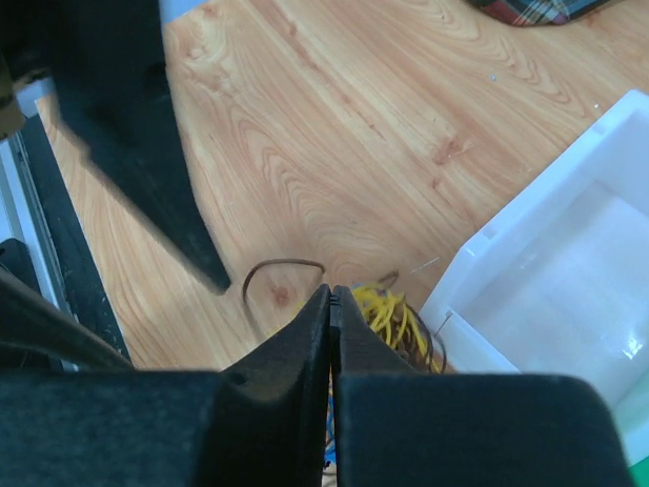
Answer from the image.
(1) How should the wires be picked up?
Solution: Grip the bundle gently, without snagging loose strands.
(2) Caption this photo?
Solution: A black gripper reaches toward a tangle of colorful wires beside a white bin on a wooden table.
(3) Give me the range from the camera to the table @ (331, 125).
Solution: About 383 millimeters.
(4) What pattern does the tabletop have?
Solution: It has a light brown wood grain with darker streaks and knots.
